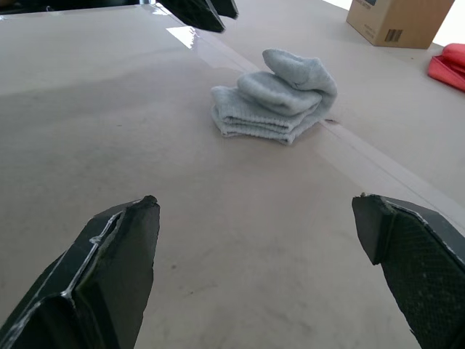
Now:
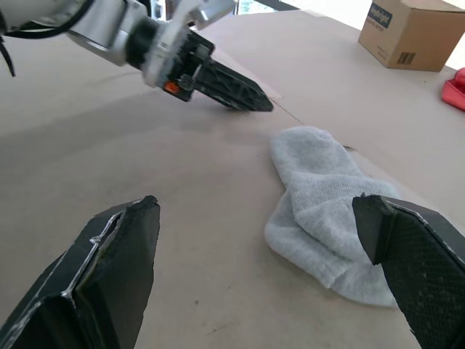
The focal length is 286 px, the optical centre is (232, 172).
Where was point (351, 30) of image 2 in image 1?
[339, 10]
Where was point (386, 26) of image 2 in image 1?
[372, 3]
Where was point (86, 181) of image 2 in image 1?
[67, 157]
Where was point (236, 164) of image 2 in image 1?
[218, 138]
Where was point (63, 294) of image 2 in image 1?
on the gripper
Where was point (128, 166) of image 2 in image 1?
[110, 142]
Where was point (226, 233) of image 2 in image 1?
[206, 203]
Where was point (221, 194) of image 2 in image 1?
[203, 166]
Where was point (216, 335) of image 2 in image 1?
[193, 297]
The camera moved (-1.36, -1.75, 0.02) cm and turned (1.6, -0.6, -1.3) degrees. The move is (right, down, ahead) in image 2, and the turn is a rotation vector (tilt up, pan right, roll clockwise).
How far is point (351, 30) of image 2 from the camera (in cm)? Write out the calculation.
Same point in image 1: (339, 10)
Lens distortion: small
Without the rotation = (339, 10) rotated by (-1.6, 0.6, 1.3) degrees = (344, 22)
Disparity in y = 22 - 30 = -8 px, too small to triangulate
Depth by eye ≈ 63.2 cm
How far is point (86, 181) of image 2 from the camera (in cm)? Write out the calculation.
Same point in image 1: (67, 157)
Lens distortion: small
Without the rotation = (67, 157) rotated by (-1.6, 0.6, 1.3) degrees = (71, 161)
Disparity in y = 161 - 181 = -20 px
Pixels from centre = 161 - 172 = -11 px
Depth = (focal length * move down - pixels from centre * move ahead) / disparity = (286 * (-1.75) - (-11) * 0.02) / (-20) = (-500.5 - (-0.22)) / (-20) = -500.28 / (-20) = 25.0 cm
